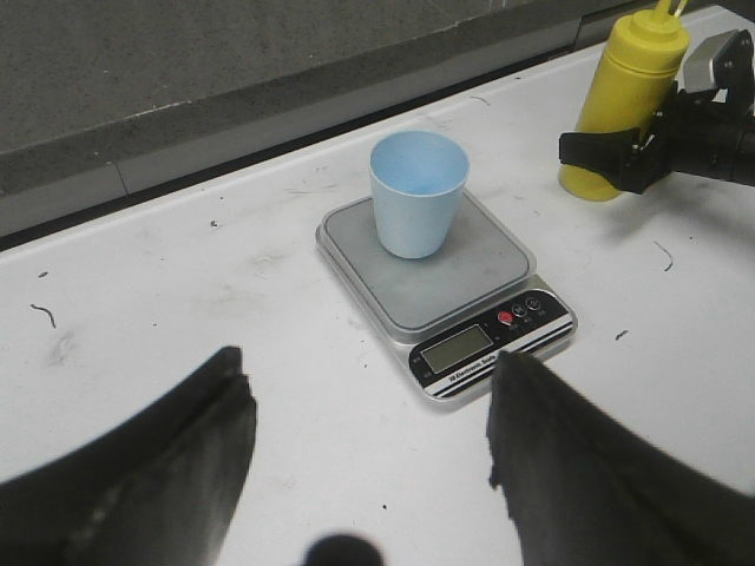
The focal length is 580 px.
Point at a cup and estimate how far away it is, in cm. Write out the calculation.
Position in the image: (418, 168)
Endpoints: (419, 131), (419, 257)
Apparent size = 257 - 131 = 126 px
Actual size ≈ 9.9 cm
Depth = focal length × actual size / apparent size = 580 × 9.9 / 126 = 45.6 cm
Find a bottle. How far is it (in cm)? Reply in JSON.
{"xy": [649, 41], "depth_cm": 45.9}
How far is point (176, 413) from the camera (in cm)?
8.9
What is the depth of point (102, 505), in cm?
6.6
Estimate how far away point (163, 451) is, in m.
0.08
